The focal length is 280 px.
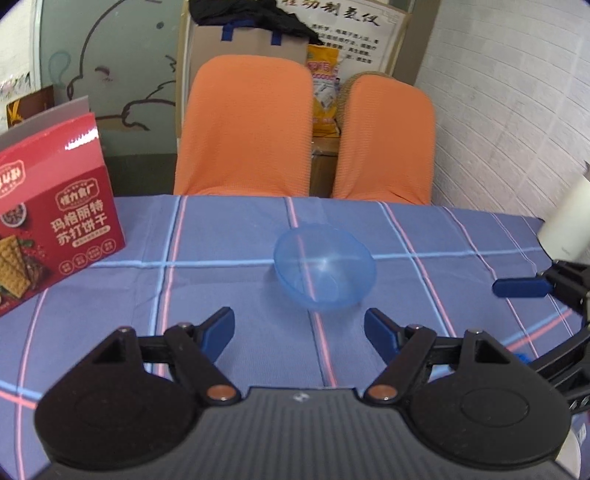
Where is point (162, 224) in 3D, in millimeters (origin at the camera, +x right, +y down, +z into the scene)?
(-174, -26, 306)

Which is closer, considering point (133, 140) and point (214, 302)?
point (214, 302)

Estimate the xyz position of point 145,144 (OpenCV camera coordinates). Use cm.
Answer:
(-78.8, -50.1, 112.9)

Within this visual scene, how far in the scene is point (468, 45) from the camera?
28.30 inches

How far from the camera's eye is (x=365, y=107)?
0.744m

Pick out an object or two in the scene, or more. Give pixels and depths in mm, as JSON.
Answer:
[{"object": "translucent blue bowl", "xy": [325, 268], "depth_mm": 308}, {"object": "worktop", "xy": [229, 244], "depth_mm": 306}]

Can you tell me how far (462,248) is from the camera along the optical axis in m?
0.391

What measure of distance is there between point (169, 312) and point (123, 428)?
0.212 metres

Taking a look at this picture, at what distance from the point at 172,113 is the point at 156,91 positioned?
0.469ft

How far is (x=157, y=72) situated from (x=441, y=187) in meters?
1.328

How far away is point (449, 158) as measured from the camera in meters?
0.957

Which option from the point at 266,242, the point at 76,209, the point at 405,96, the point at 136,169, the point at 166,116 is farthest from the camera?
the point at 136,169

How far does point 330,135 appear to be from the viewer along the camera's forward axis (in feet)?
3.660

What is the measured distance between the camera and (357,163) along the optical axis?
2.675 ft

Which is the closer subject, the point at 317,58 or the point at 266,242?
the point at 266,242

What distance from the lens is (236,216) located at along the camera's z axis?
34.0 cm

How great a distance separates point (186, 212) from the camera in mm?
329

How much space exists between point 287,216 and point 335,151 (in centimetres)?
75.2
